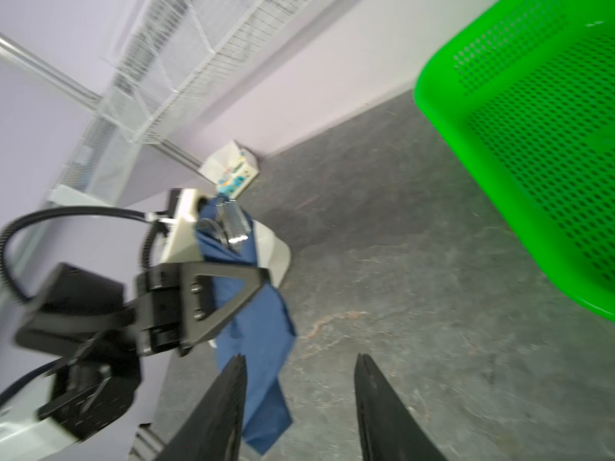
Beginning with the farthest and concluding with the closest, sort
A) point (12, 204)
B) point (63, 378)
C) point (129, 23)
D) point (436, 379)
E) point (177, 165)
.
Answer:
point (177, 165), point (12, 204), point (129, 23), point (436, 379), point (63, 378)

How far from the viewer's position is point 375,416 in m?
0.068

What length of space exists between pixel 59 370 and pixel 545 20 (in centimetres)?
69.4

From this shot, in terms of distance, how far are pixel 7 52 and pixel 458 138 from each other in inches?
37.69

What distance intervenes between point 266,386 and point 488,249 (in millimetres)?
310

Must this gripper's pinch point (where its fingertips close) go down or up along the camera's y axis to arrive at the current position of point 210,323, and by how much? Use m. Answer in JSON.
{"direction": "down", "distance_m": 0.024}

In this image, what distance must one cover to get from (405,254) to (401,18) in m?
0.380

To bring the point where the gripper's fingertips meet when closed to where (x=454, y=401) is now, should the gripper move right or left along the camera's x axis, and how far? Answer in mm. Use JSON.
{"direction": "right", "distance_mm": 169}

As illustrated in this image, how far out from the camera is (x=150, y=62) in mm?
556

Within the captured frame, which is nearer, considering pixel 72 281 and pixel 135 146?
pixel 72 281

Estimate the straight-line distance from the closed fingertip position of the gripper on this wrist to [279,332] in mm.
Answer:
84

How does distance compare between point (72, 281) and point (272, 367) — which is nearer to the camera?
point (272, 367)

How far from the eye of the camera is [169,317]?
21.8 cm

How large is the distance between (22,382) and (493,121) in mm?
654

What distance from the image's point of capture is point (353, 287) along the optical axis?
436mm

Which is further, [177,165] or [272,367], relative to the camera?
[177,165]

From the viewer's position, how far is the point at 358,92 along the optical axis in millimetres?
570

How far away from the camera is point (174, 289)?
0.743ft

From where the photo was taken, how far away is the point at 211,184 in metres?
0.948

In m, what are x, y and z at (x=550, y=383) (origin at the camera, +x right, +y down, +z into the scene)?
(0.235, 0.139, 0.264)

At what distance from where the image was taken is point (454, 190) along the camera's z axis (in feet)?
1.273

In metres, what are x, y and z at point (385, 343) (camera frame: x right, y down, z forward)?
(0.109, 0.148, 0.373)

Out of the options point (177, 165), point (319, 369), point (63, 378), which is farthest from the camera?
point (177, 165)

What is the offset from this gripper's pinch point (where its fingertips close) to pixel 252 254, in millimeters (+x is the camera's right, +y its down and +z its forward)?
(-43, -29, 125)

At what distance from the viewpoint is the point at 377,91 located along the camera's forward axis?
557 millimetres

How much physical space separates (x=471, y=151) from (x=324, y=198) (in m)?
0.300

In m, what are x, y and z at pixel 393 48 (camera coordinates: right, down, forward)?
(0.160, -0.322, 0.484)
